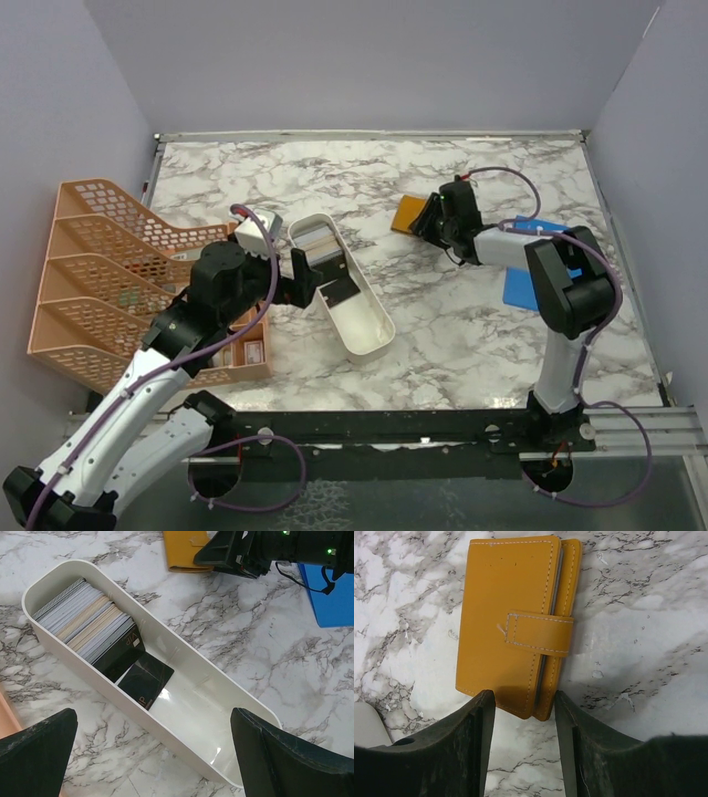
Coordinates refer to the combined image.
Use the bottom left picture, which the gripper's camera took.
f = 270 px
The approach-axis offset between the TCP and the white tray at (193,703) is 14.1 centimetres.
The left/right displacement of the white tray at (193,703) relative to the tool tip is 4.6 centimetres to the right.
